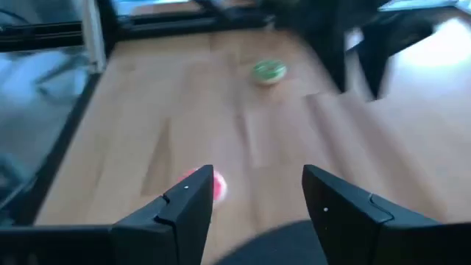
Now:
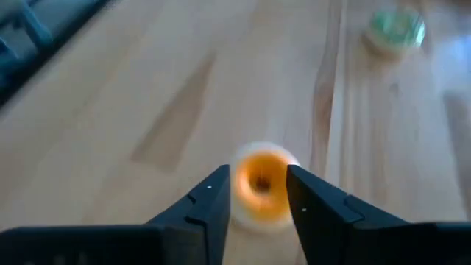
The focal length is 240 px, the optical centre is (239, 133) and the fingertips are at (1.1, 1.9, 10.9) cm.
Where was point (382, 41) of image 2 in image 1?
[262, 80]
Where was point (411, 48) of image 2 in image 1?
[278, 78]
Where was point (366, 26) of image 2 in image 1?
[250, 75]
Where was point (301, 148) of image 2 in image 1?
[236, 159]
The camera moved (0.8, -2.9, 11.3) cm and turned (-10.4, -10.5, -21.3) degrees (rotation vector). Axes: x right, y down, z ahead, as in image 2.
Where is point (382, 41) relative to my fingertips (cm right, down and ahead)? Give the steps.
In image 1: (262, 80)
Lens distortion: small
Corrected for the turn = (262, 80) rotated by (10.4, 10.5, 21.3) degrees = (338, 51)
Shift in x = 338 - 382 = -44 px
Pixels from centre = 338 - 239 = 99 px
Depth = (focal length · move right - pixels from centre · move ahead) / shift = (240 · 0.8 - 99 · 11.3) / (-44) = (192 - 1118.7) / (-44) = -926.7 / (-44) = 21.1 cm
Right of the camera ≈ 12.7 cm
Down from the camera ≈ -8.2 cm
From the fingertips = (right, down, depth) - fingertips = (12.7, -8.2, 21.1) - (1.1, 1.9, 10.9) = (11.6, -10.1, 10.2) cm
Between the fingers? no
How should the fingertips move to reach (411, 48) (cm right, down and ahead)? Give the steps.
In image 1: (278, 78)
Lens distortion: small
Corrected for the turn = (278, 78) rotated by (10.4, 10.5, 21.3) degrees = (356, 55)
Shift in x = 356 - 411 = -55 px
Pixels from centre = 356 - 239 = 117 px
Depth = (focal length · move right - pixels from centre · move ahead) / shift = (240 · 0.8 - 117 · 11.3) / (-55) = (192 - 1322.1) / (-55) = -1130.1 / (-55) = 20.5 cm
Right of the camera ≈ 14.8 cm
Down from the camera ≈ -7.4 cm
From the fingertips = (right, down, depth) - fingertips = (14.8, -7.4, 20.5) - (1.1, 1.9, 10.9) = (13.7, -9.3, 9.6) cm
Between the fingers? no
